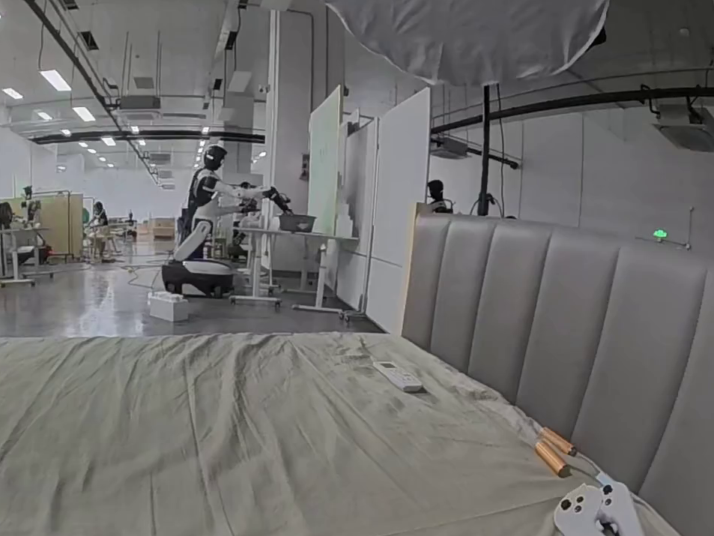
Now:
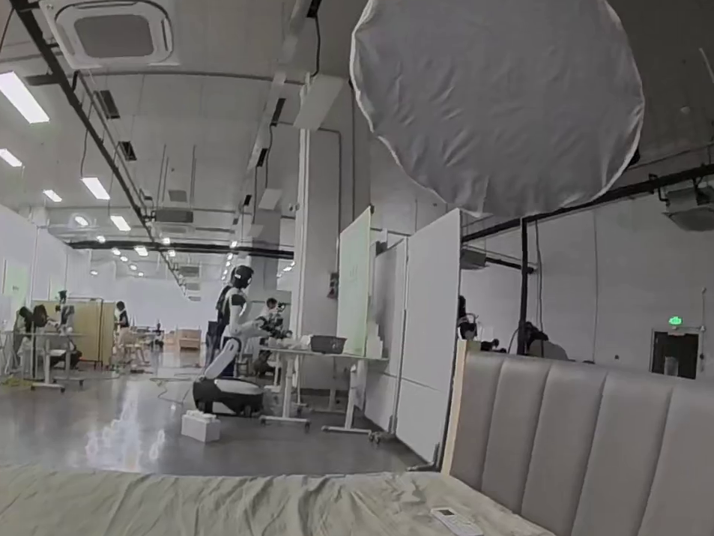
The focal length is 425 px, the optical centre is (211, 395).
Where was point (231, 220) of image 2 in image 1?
[201, 104]
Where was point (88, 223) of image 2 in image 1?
[51, 117]
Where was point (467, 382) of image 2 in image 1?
[417, 244]
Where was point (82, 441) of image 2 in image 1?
[54, 331]
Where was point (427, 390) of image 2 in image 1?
[396, 269]
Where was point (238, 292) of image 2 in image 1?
[210, 174]
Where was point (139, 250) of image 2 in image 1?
[107, 140]
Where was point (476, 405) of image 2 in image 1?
[424, 267]
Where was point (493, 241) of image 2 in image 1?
[475, 132]
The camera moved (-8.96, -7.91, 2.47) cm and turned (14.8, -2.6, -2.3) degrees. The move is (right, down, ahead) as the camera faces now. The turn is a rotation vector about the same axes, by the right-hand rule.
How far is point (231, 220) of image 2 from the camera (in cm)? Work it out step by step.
Same point in image 1: (201, 104)
Lens distortion: too large to triangulate
Depth by eye ≈ 763.7 cm
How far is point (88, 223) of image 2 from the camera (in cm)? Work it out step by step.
Same point in image 1: (51, 117)
Lens distortion: too large to triangulate
Depth by eye ≈ 751.5 cm
